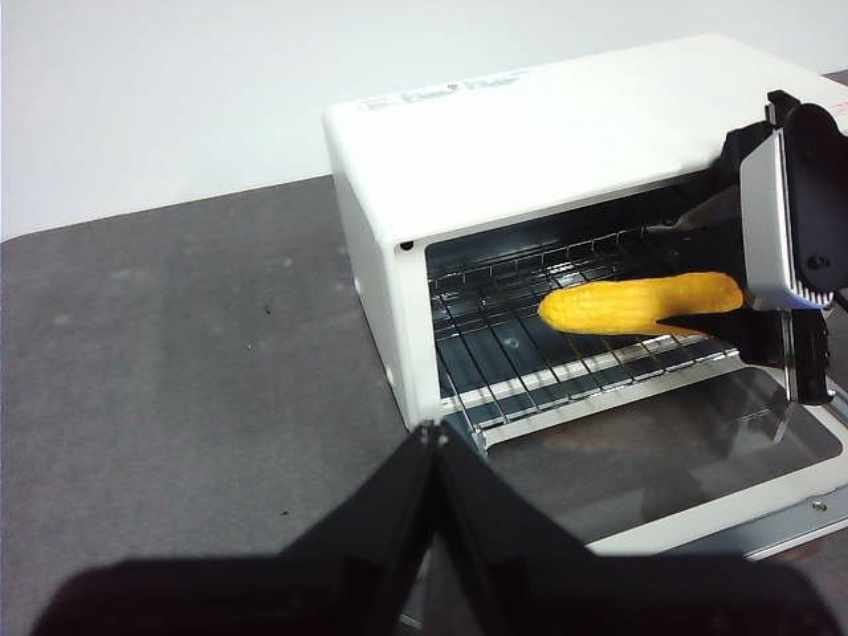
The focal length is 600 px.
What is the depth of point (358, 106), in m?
0.468
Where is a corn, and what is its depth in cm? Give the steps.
Location: (607, 308)
Endpoints: (638, 279), (642, 333)
Size in the image = sqrt((642 - 638)^2 + (333 - 279)^2) = 54 px
Actual size ≈ 3.6 cm
Distance = focal length * actual size / size in the image = 600 * 3.6 / 54 = 40.0 cm
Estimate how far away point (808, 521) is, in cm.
35.4
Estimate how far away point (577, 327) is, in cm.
40.2
